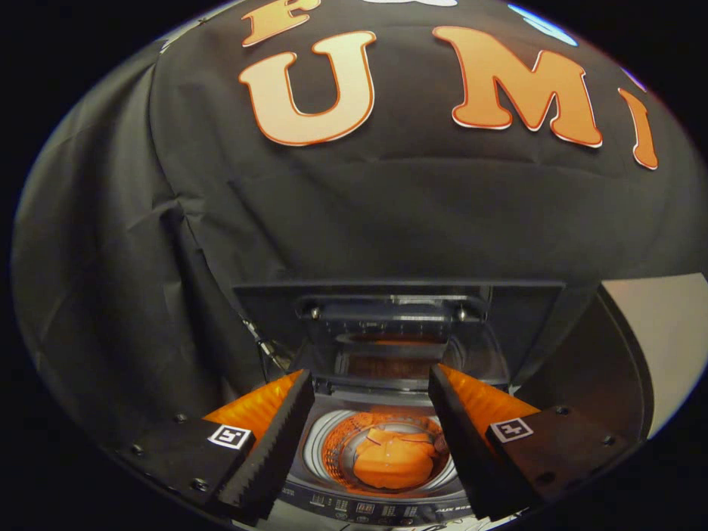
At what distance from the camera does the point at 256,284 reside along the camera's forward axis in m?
0.27

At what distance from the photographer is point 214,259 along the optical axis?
2.114ft

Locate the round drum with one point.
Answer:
(331, 447)

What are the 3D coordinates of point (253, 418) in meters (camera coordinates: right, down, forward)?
(-0.047, 0.078, 0.084)

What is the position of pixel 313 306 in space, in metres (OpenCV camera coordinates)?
(-0.045, 0.052, 0.268)

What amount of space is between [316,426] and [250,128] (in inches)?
30.55

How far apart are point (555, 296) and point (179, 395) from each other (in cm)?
93.6

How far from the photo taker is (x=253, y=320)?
0.31m

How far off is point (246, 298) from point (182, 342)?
1.720 feet

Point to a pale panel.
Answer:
(673, 334)

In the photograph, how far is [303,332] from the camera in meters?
0.30

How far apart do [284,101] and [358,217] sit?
37.3 cm

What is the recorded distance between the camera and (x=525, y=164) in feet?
1.26

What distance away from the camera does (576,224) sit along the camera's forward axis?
415mm

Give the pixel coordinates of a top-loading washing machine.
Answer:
[378,510]

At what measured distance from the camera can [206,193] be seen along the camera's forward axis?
570mm

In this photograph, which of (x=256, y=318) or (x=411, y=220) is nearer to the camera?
(x=256, y=318)

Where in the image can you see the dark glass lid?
[401, 326]

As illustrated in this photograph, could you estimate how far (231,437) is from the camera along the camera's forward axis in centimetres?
6.1

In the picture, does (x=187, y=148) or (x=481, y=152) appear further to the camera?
(x=187, y=148)

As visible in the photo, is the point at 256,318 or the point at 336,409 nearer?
the point at 256,318

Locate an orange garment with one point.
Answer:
[392,461]
